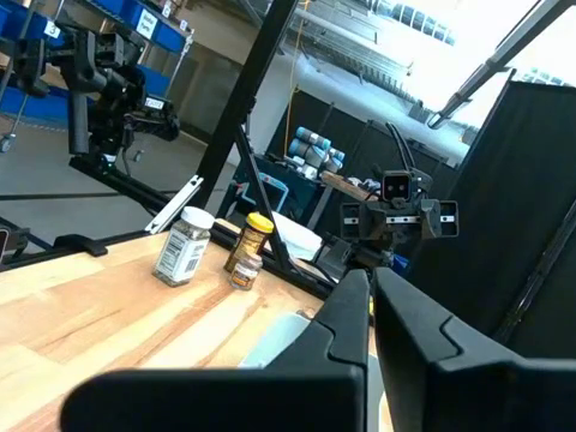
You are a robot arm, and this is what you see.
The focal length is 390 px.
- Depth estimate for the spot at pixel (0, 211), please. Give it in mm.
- 2338 millimetres
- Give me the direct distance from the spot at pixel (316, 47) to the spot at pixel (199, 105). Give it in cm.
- 167.9 centimetres
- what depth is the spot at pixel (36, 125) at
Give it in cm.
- 392.4 centimetres
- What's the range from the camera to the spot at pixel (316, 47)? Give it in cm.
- 505.6 centimetres
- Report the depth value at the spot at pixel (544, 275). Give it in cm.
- 123.4 centimetres
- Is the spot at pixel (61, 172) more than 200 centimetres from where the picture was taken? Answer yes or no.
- Yes
